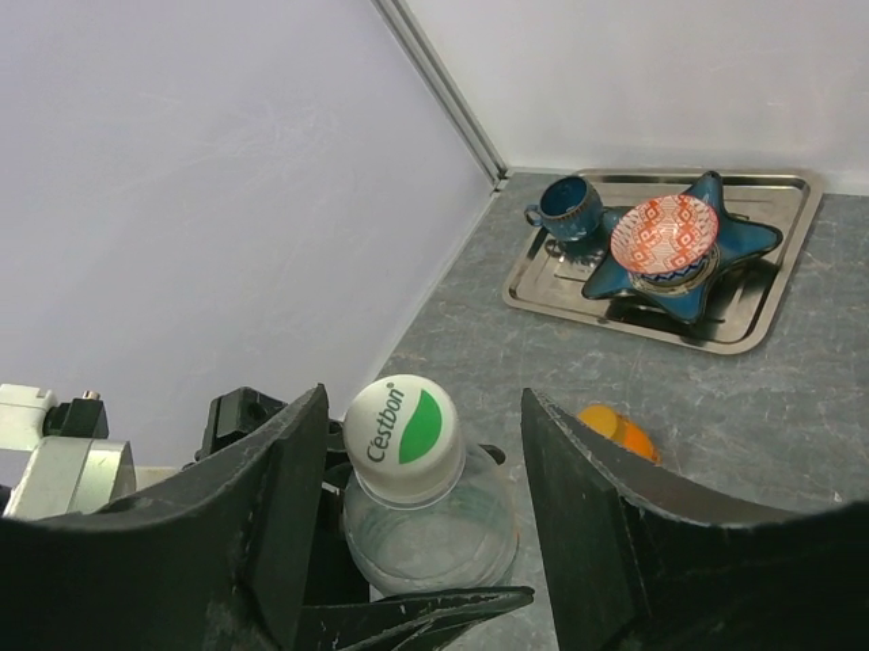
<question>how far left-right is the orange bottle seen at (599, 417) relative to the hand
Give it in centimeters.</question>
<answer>For the orange bottle seen at (599, 417): 16 centimeters to the right.</answer>
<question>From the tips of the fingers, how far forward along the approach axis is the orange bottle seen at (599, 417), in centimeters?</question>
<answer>Roughly 17 centimeters ahead of the tips.</answer>
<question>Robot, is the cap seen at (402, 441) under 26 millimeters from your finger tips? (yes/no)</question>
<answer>yes</answer>
